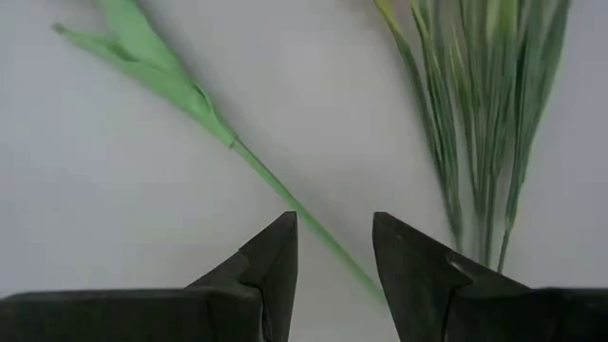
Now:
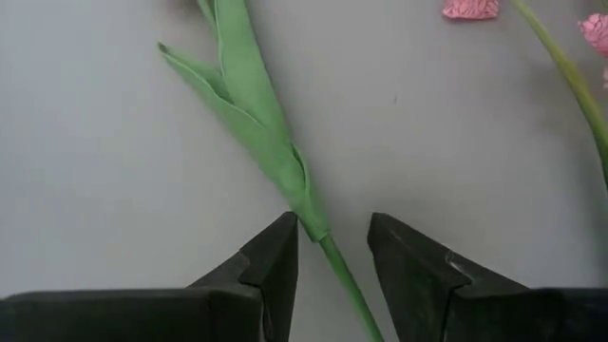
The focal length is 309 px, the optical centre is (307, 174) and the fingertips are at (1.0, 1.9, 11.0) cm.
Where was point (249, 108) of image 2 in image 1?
[149, 62]
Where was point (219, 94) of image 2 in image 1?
[123, 57]
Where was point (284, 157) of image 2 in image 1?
[188, 91]
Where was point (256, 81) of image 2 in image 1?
[147, 38]
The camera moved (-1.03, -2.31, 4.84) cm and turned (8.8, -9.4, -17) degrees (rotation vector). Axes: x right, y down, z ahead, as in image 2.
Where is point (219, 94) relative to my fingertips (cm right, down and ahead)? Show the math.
Same point in image 1: (123, 57)
Lens distortion: small, but there's too little parallax to triangulate reliably
Estimated depth ≈ 11.5 cm
Right of the camera = (x - centre x) * depth / focal length = (219 - 307) * 11.5 / 309 = -3.3 cm
Down from the camera = (y - centre y) * depth / focal length = (94 - 174) * 11.5 / 309 = -3.0 cm
Offset = (right, down, depth) - fingertips = (-3.3, -3.0, 11.5) - (1.0, 1.9, 11.0) = (-4.3, -4.9, 0.5) cm
Between the fingers? no
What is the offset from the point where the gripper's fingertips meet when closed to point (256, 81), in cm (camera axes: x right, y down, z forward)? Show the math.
Same point in image 1: (147, 38)
Lens distortion: small, but there's too little parallax to triangulate reliably
Estimated depth ≈ 11.0 cm
Right of the camera = (x - centre x) * depth / focal length = (256 - 307) * 11.0 / 309 = -1.8 cm
Down from the camera = (y - centre y) * depth / focal length = (81 - 174) * 11.0 / 309 = -3.3 cm
Offset = (right, down, depth) - fingertips = (-1.8, -3.3, 11.0) - (1.0, 1.9, 11.0) = (-2.8, -5.2, 0.0) cm
Between the fingers? no
